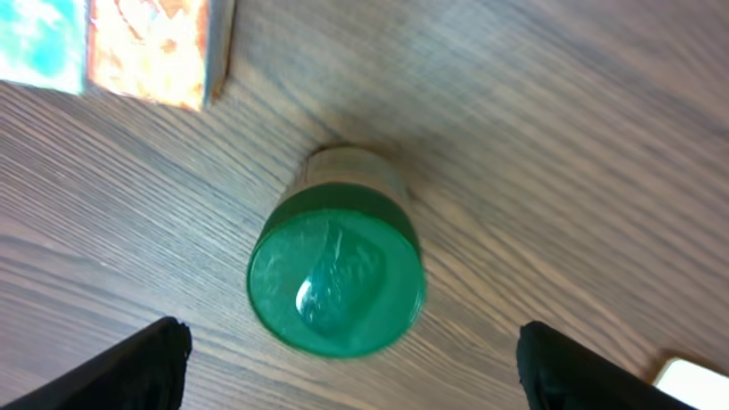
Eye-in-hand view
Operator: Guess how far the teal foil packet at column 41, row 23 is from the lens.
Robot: about 150 mm
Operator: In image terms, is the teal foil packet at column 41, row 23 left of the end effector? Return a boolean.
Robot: true
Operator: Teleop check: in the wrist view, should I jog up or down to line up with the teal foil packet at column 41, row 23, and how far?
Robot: 76 mm up
